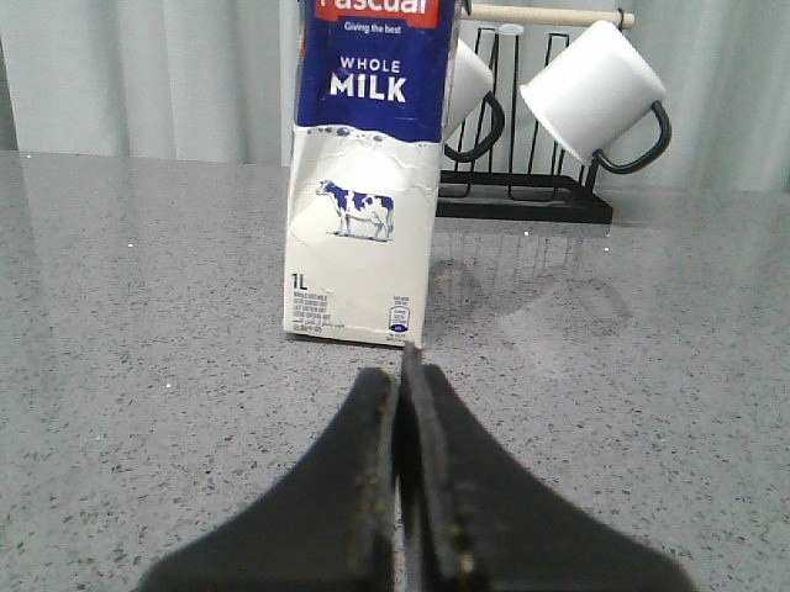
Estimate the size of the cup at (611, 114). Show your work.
Actual size: about 11.8 cm
Edges: (559, 53), (651, 160)
Size in pixels = sqrt((651 - 559)^2 + (160 - 53)^2) = 141 px
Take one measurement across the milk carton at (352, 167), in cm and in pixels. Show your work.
Actual size: about 7.0 cm
Edges: (291, 163), (438, 173)
Size in pixels = sqrt((438 - 291)^2 + (173 - 163)^2) = 147 px
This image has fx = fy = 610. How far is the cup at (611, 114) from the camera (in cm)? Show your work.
Distance = focal length * actual size / size in pixels = 610 * 11.8 / 141 = 51.0 cm
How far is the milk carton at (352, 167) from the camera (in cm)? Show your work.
Distance = focal length * actual size / size in pixels = 610 * 7.0 / 147 = 29.0 cm
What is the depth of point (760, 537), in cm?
21.7
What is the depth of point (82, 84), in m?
0.666
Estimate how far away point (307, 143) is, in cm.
28.4
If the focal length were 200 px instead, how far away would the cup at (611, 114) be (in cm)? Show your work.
Distance = focal length * actual size / size in pixels = 200 * 11.8 / 141 = 16.7 cm
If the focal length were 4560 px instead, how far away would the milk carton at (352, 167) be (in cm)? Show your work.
Distance = focal length * actual size / size in pixels = 4560 * 7.0 / 147 = 217.1 cm
